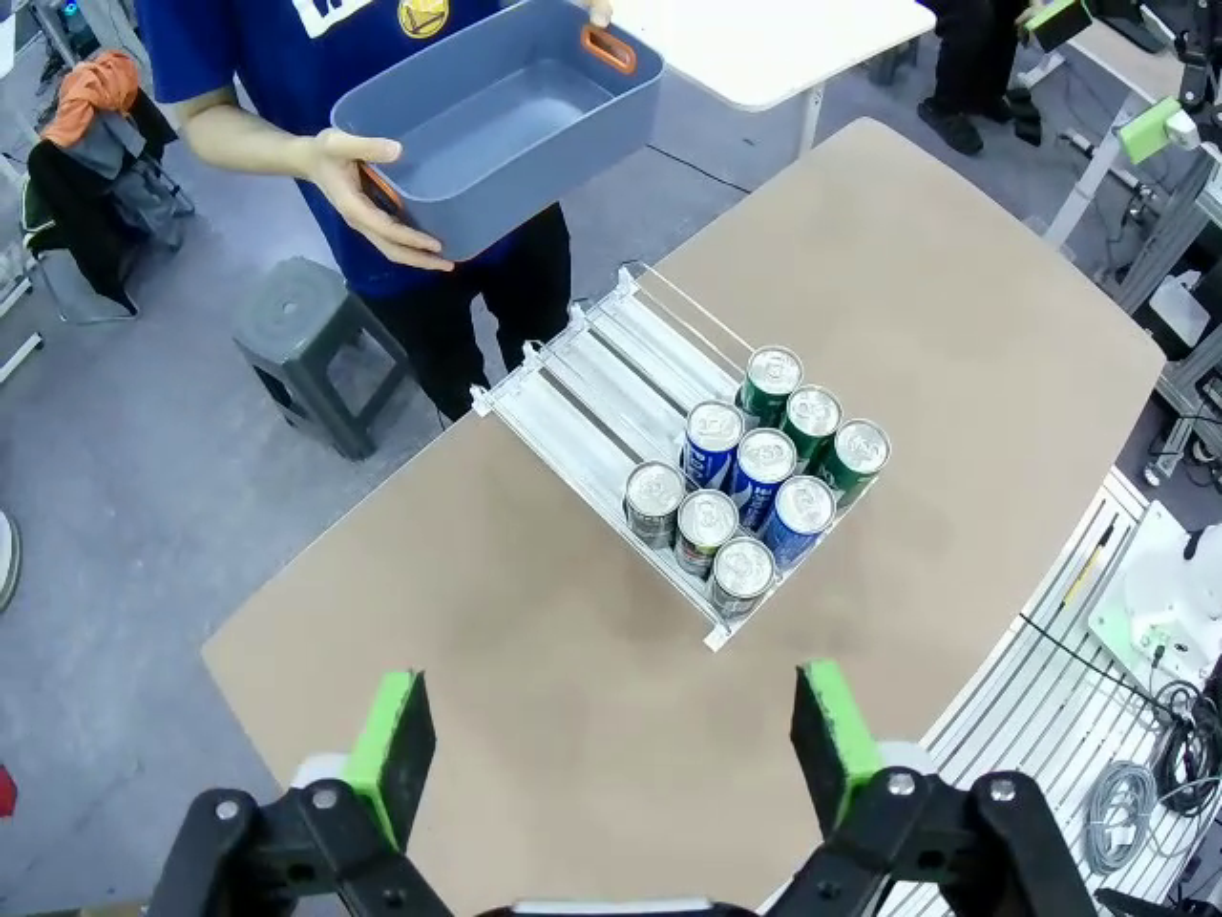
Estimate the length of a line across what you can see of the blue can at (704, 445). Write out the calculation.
True size ≈ 4.3 cm
Edge pixels: (686, 444), (736, 448)
Apparent size = √((736 - 686)² + (448 - 444)²) = 50 px
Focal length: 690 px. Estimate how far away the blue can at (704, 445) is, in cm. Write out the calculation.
Distance from the camera = focal length × true size / apparent size = 690 × 4.3 / 50 = 59.3 cm
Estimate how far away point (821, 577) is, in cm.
67.8
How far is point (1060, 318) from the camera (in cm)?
78.2
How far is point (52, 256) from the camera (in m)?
1.946
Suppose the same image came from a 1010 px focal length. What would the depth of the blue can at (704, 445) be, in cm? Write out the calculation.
Distance from the camera = focal length × true size / apparent size = 1010 × 4.3 / 50 = 86.9 cm
